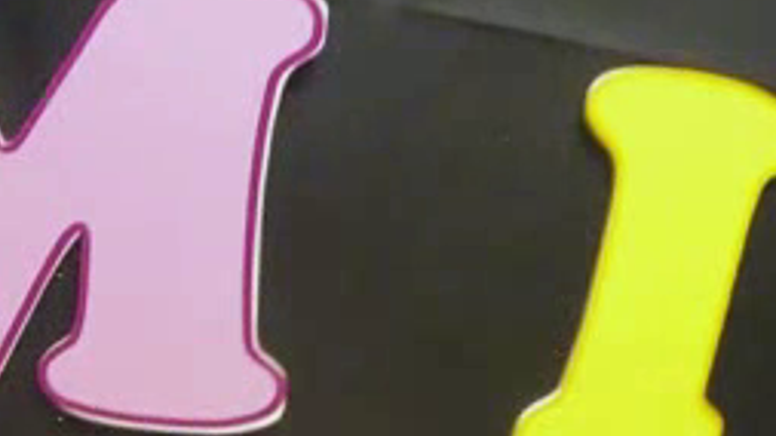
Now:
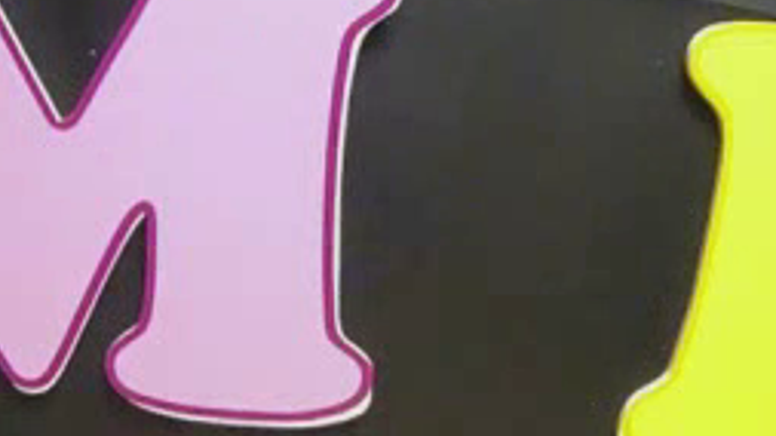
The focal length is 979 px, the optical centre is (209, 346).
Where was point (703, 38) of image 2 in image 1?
[603, 83]
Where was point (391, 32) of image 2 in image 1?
[314, 72]
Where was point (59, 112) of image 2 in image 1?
[3, 135]
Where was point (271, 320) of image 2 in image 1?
[194, 334]
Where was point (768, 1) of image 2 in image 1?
[669, 48]
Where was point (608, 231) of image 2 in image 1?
[508, 259]
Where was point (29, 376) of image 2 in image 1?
out of view
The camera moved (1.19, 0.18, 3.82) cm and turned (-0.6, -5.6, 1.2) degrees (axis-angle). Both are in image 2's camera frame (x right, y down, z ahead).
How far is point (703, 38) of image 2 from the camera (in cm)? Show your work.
In image 1: (603, 83)
Lens distortion: too large to triangulate
Depth by eye ≈ 42.8 cm
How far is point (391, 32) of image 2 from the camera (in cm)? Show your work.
In image 1: (314, 72)
Lens distortion: too large to triangulate
Depth by eye ≈ 44.5 cm
